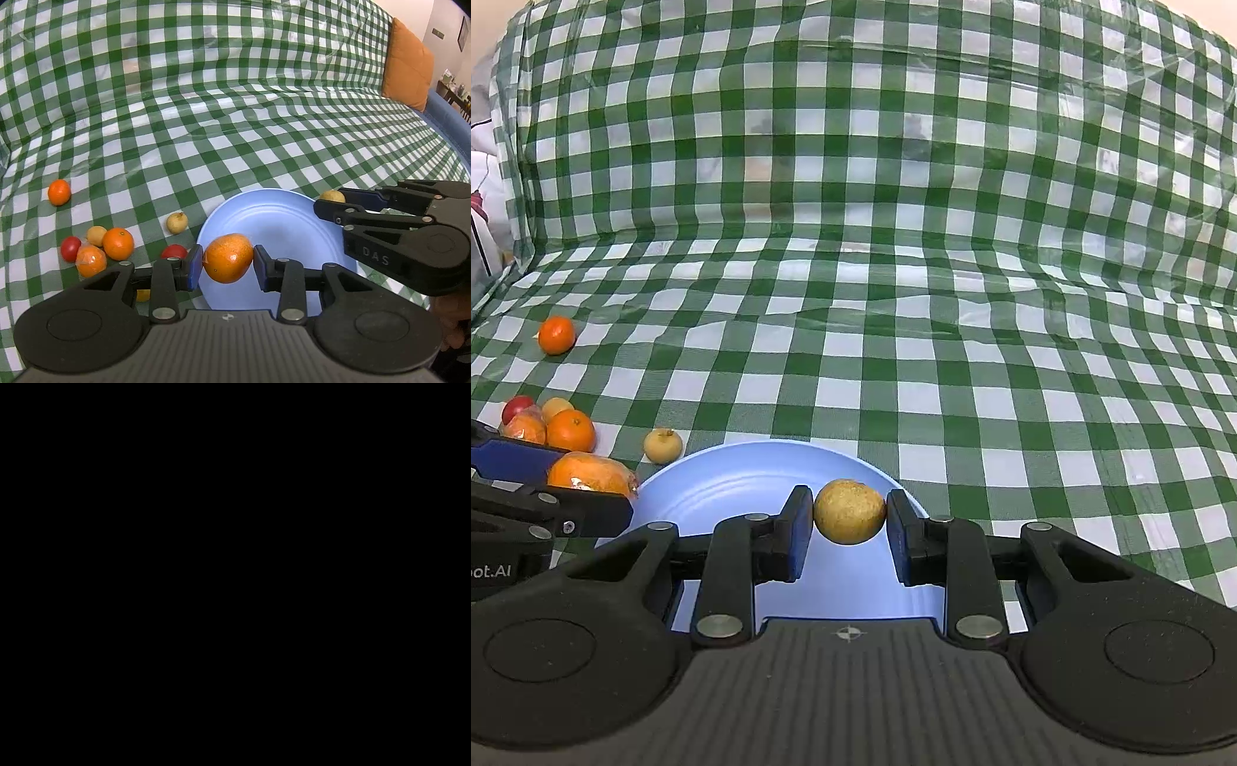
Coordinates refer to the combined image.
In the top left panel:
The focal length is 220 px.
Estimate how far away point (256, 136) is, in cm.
39.9
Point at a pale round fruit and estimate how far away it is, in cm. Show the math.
Pixel: (177, 223)
Endpoints: (171, 213), (181, 232)
Apparent size = √((181 - 171)² + (232 - 213)²) = 21 px
True size ≈ 2.6 cm
Depth = focal length · true size / apparent size = 220 · 2.6 / 21 = 27.2 cm
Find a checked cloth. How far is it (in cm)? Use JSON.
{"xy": [236, 118], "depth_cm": 42.3}
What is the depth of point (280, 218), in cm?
29.2
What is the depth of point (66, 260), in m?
0.202
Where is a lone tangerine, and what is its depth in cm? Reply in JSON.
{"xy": [59, 192], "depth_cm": 24.5}
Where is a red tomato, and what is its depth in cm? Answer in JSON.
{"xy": [71, 248], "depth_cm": 20.5}
